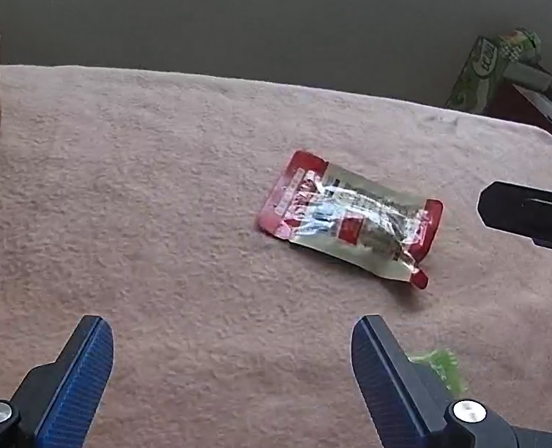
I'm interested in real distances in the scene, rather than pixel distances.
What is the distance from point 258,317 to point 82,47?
671mm

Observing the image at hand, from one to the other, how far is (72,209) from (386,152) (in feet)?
0.753

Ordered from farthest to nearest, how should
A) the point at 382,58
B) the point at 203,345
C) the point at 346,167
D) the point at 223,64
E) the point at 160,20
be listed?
the point at 382,58, the point at 223,64, the point at 160,20, the point at 346,167, the point at 203,345

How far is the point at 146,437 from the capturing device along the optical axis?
139 mm

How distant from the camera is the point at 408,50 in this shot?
888 millimetres

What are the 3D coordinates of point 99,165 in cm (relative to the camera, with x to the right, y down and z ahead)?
(-9.6, -3.2, 23.2)

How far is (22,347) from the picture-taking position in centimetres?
14.6

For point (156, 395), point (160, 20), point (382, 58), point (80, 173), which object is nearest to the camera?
point (156, 395)

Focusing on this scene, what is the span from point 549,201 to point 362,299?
0.104 metres

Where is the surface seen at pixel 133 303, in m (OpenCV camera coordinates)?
(-0.059, 0.034, 0.180)

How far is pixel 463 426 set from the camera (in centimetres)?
7.2

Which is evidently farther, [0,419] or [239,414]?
[239,414]

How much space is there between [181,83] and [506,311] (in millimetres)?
273

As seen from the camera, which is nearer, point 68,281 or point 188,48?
point 68,281

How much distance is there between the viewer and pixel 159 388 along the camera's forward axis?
0.507 feet

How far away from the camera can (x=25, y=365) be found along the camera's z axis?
0.141m

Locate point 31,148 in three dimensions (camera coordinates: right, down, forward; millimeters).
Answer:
(-137, -42, 224)

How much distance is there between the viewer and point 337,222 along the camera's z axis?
244 millimetres

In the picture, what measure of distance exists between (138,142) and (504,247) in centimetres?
25.8

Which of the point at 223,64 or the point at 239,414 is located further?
the point at 223,64

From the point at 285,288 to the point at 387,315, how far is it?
0.177ft

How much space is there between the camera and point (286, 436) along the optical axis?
15.6 cm

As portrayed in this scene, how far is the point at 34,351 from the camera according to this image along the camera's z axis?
0.147 m
